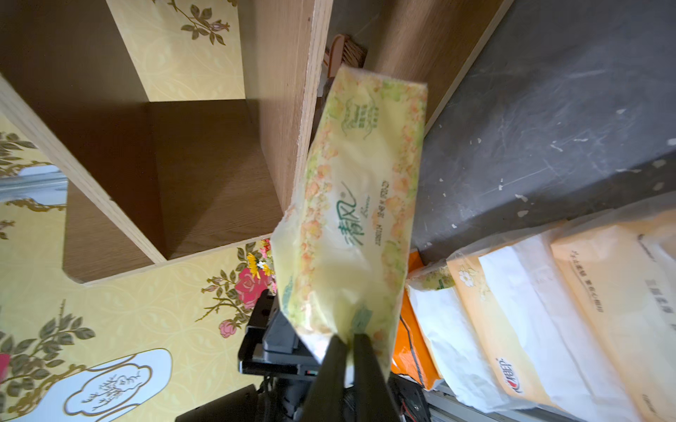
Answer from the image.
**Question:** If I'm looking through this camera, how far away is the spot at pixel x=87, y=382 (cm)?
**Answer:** 58

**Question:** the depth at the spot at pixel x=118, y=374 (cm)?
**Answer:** 60

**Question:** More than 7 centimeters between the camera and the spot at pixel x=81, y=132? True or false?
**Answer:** True.

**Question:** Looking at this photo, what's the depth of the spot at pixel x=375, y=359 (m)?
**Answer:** 0.07

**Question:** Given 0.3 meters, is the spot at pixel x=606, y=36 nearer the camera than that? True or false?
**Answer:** True.

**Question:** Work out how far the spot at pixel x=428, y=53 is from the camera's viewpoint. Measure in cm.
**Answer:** 25

